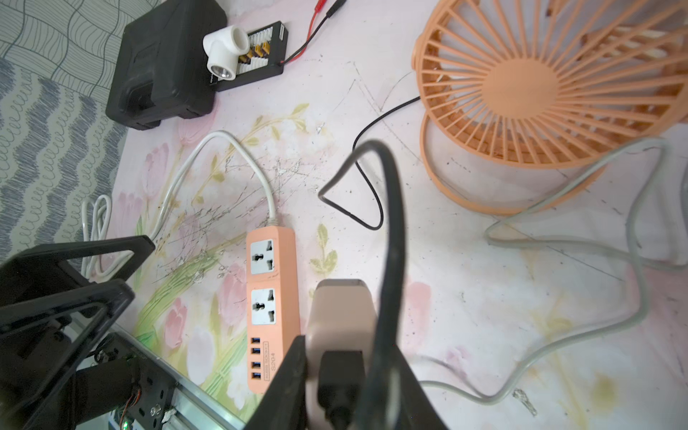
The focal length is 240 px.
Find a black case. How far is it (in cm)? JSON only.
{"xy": [161, 78], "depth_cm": 37.1}
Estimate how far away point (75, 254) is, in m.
0.192
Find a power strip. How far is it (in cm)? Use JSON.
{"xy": [271, 242], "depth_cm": 27.5}
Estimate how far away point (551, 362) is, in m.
0.175
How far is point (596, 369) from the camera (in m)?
0.165
